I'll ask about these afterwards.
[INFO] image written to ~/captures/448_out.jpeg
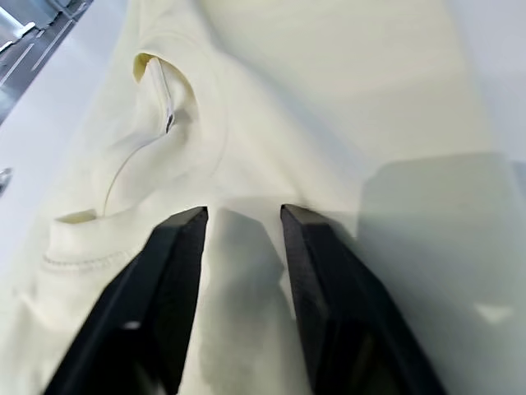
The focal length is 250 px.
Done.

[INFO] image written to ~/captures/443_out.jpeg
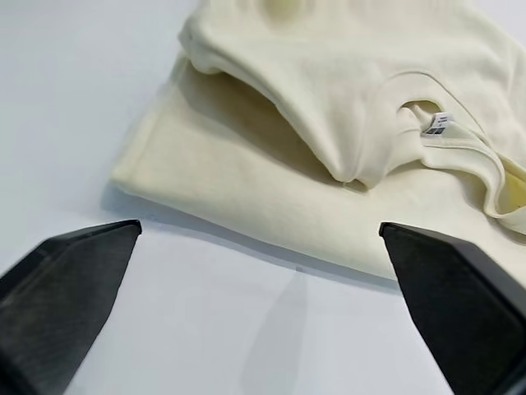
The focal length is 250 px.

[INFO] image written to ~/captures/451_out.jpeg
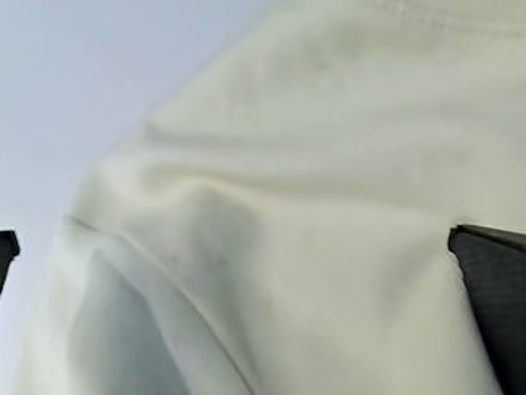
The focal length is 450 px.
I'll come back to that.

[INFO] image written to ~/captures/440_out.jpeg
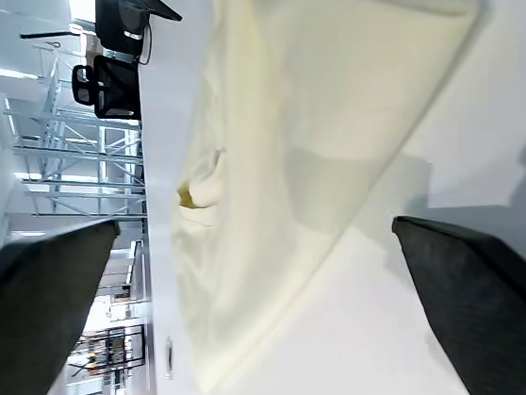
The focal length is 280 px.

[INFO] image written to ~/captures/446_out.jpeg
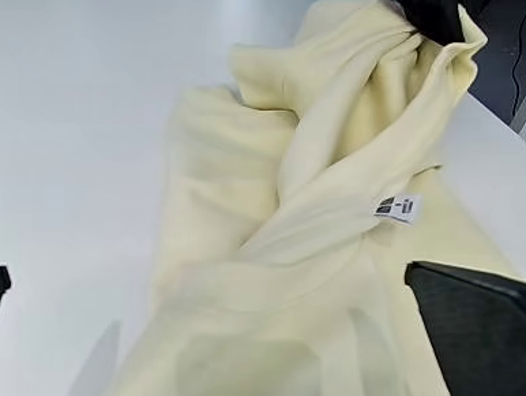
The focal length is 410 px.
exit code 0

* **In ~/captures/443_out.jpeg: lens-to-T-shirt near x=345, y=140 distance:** 0.12 meters
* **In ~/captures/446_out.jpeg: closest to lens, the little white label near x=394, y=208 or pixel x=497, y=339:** Pixel x=497, y=339
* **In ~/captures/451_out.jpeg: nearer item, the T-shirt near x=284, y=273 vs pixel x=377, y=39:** The T-shirt near x=284, y=273
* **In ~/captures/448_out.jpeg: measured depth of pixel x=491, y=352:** 0.07 meters
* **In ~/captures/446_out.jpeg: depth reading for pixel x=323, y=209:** 0.16 meters
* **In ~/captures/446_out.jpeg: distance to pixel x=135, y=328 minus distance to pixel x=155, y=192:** -0.07 meters
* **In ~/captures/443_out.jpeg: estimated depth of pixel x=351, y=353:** 0.13 meters
